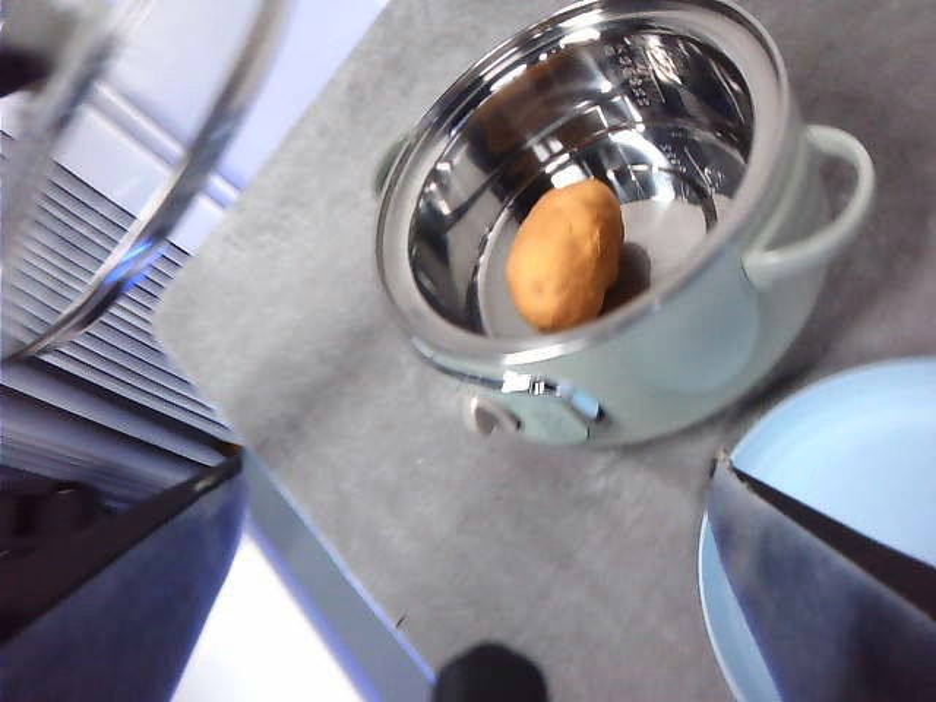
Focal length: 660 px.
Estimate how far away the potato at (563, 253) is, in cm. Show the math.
True size: about 6.4 cm
Endpoints: (517, 235), (617, 275)
Size in pixels = sqrt((617 - 517)^2 + (275 - 235)^2) = 108 px
Depth = focal length * true size / size in pixels = 660 * 6.4 / 108 = 39.1 cm
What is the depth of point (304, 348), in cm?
61.3
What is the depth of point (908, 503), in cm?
31.7
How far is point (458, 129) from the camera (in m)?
0.427
